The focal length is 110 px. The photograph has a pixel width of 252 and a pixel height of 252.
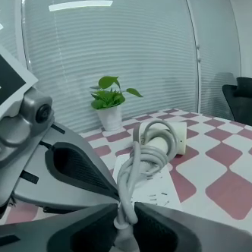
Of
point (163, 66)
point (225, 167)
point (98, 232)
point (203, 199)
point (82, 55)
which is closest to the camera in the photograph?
point (98, 232)

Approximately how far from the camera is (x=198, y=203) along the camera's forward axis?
119 millimetres

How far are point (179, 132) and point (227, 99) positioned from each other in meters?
1.01

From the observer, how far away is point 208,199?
120mm

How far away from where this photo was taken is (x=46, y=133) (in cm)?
10.0

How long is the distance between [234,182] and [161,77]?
0.70m

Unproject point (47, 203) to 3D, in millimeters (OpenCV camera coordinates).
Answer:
(-58, 53, 61)

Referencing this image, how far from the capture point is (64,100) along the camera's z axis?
1.746ft

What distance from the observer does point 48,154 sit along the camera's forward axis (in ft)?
0.29

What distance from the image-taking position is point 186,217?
5.4cm

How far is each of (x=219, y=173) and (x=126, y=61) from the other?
0.64m

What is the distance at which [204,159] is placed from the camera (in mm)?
202

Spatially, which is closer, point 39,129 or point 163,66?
point 39,129

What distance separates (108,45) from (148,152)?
62.2 centimetres

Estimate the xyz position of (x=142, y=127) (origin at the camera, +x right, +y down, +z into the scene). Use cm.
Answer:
(3.6, 0.2, 25.1)

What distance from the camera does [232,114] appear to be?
773 mm

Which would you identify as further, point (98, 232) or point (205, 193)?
point (205, 193)
